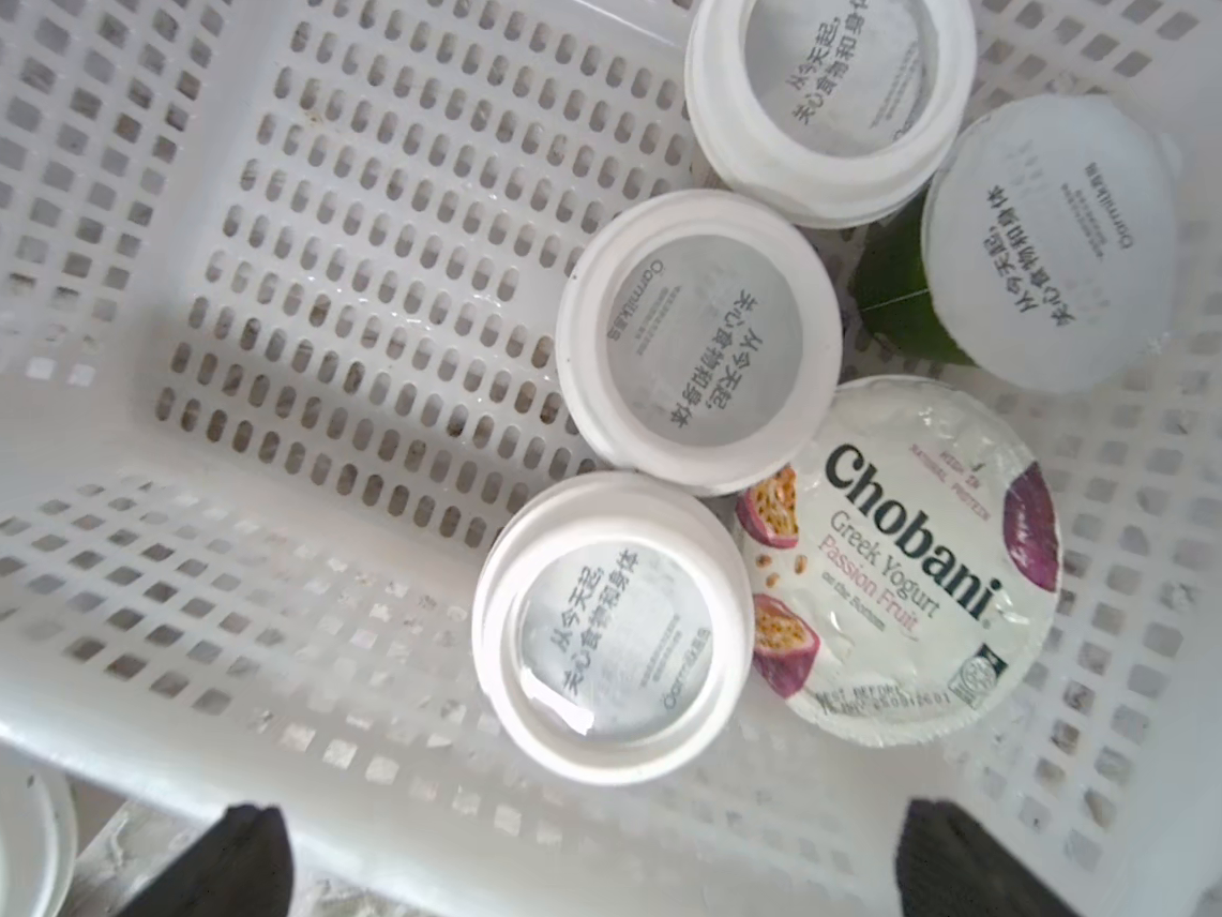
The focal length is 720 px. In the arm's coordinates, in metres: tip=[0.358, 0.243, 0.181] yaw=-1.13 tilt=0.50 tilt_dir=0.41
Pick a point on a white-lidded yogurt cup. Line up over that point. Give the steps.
White-lidded yogurt cup: pixel (695, 314)
Where the gripper would land: (597, 672)
Error right in the picture: about 0.024 m
Error up in the picture: about 0.081 m
Picture right, in the arm's axes = (cos(yaw), sin(yaw)) = (cos(-1.13), sin(-1.13)) = (0.427, -0.904)
Picture up, in the arm's axes = (-sin(yaw), cos(yaw)) = (0.904, 0.427)
Move = error right * picture right + error up * picture up = 0.024 * (0.427, -0.904) + 0.081 * (0.904, 0.427) = (0.083, 0.013) m
Target = tip + move = (0.358, 0.243) + (0.083, 0.013) = (0.441, 0.256) m
Length of the move = sqrt(0.083^2 + 0.013^2) = 0.084 m
Already lined up (within 0.02 m)? 0.084 >= 0.02, so no
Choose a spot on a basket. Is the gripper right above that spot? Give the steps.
Basket: pixel (196, 95)
Where the gripper would land: (597, 672)
Error right in the picture: about -0.131 m
Error up in the picture: about 0.155 m
Picture right, in the arm's axes = (cos(yaw), sin(yaw)) = (cos(-1.13), sin(-1.13)) = (0.427, -0.904)
Picture up, in the arm's axes = (-sin(yaw), cos(yaw)) = (0.904, 0.427)
Move = error right * picture right + error up * picture up = -0.131 * (0.427, -0.904) + 0.155 * (0.904, 0.427) = (0.084, 0.185) m
Target = tip + move = (0.358, 0.243) + (0.084, 0.185) = (0.442, 0.428) m
Length of the move = sqrt(0.084^2 + 0.185^2) = 0.203 m
Lined up (within 0.02 m)? 0.203 >= 0.02, so no
